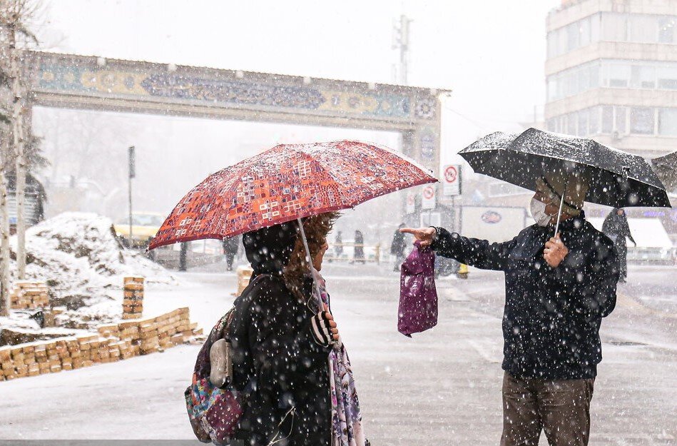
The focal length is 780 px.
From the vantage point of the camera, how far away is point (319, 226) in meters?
3.24

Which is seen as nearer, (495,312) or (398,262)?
(495,312)

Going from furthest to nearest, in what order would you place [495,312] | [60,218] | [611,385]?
[60,218] → [495,312] → [611,385]

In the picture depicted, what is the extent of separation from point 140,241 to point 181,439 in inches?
961

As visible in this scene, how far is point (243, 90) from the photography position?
1149 inches

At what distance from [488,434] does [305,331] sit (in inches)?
136

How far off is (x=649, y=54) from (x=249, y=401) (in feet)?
197

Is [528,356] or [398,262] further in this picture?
[398,262]

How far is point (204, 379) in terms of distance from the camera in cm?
307

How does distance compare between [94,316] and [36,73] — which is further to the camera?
[36,73]

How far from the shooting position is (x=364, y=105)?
30.8 meters

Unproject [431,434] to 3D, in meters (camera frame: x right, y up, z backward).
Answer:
(0.71, -1.61, -5.93)

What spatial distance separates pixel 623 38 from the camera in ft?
186

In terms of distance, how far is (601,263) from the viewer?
12.5ft

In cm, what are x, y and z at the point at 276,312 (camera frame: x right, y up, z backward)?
(-24, -34, -299)

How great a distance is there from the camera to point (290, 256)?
313 cm

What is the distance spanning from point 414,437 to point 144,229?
25.8 metres

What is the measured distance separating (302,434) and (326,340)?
0.37 meters

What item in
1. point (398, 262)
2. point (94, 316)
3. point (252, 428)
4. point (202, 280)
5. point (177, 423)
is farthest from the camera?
point (398, 262)

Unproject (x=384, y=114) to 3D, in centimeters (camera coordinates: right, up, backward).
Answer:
(182, 432, -3106)

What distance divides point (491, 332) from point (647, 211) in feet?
121

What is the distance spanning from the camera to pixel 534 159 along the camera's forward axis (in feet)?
14.3

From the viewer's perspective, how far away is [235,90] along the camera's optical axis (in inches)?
1144
